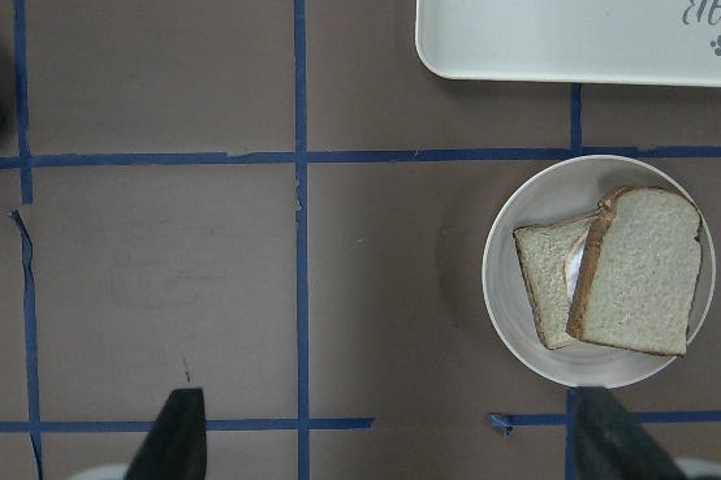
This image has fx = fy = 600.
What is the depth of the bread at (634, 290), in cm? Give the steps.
Physical size ≈ 13.1 cm
Edge pixels: (624, 347), (653, 187)
Size in pixels = √((653 − 624)² + (347 − 187)²) = 163 px
Distance from the camera = focal length × physical size / size in pixels = 600 × 13.1 / 163 = 48.2 cm
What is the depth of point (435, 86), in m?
0.52
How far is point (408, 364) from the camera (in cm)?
53.4
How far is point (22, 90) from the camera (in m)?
0.52
